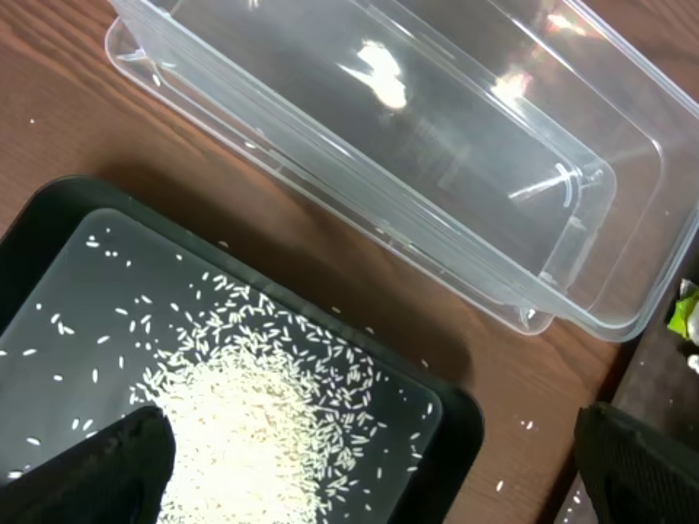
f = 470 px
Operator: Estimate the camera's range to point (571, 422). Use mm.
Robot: 324mm
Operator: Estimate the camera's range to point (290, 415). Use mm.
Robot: 285mm
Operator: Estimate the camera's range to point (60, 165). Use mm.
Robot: 274mm
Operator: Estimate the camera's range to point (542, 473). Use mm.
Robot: 317mm
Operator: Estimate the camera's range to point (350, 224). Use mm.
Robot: 301mm
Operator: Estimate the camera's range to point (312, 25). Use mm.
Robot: 303mm
